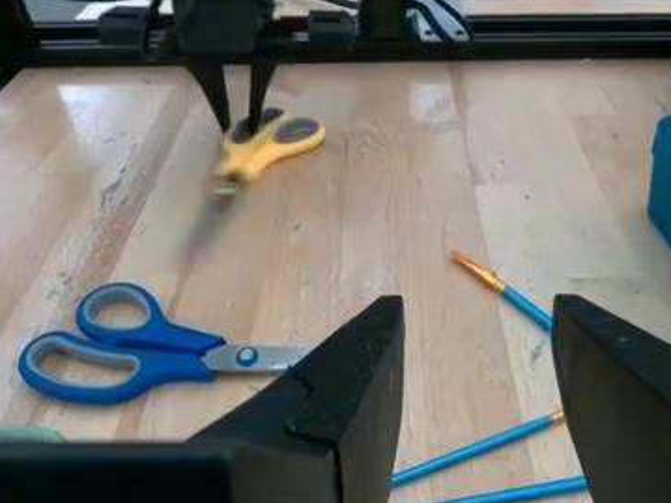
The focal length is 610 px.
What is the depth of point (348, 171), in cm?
46.0
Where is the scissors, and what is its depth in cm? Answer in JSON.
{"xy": [288, 135], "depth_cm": 48.7}
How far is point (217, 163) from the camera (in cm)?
46.5
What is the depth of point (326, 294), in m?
0.361
